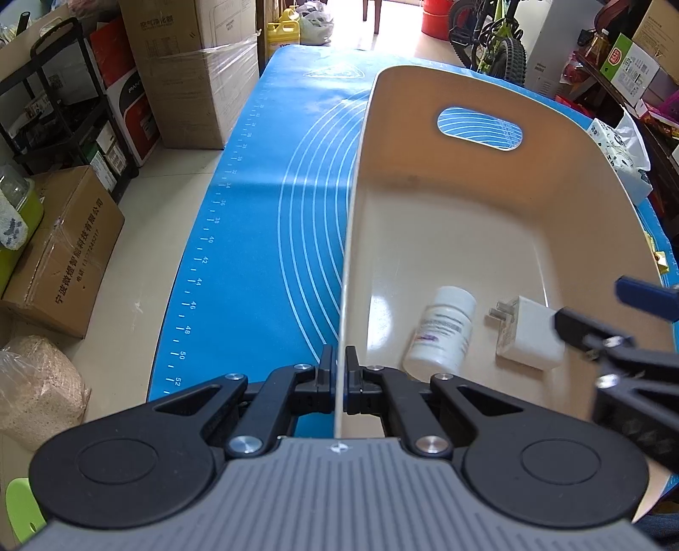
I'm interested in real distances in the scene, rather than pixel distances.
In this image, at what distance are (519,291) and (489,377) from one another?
3.29 inches

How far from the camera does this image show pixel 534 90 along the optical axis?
111.8 centimetres

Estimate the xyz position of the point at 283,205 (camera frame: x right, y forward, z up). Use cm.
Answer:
(-4.9, 26.5, 6.2)

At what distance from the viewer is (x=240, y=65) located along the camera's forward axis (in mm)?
819

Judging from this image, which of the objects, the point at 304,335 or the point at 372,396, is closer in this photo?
the point at 372,396

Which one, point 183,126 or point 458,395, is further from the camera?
point 183,126

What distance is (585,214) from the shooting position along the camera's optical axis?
0.666ft

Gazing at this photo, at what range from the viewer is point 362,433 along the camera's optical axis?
0.574ft

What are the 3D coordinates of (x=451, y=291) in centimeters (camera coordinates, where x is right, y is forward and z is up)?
(7.6, 20.8, -1.0)

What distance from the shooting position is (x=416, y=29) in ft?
5.419

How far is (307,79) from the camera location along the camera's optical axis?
1.217 feet

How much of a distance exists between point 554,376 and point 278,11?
1685mm

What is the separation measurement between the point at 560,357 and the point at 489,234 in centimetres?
13.0

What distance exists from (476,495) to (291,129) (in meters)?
0.347

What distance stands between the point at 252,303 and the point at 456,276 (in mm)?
161

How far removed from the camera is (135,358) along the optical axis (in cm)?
60.6

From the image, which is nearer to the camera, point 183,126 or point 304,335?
point 304,335

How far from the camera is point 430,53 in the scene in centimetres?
145.9

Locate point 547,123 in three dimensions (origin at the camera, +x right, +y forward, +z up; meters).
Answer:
(0.179, 0.206, 0.133)

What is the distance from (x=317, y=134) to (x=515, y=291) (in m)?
0.250

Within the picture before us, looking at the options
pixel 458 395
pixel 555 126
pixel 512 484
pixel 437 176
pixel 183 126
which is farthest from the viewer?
pixel 183 126

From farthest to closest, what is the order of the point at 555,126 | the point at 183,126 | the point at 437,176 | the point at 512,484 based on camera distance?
1. the point at 183,126
2. the point at 437,176
3. the point at 555,126
4. the point at 512,484

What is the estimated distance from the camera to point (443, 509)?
0.041 meters
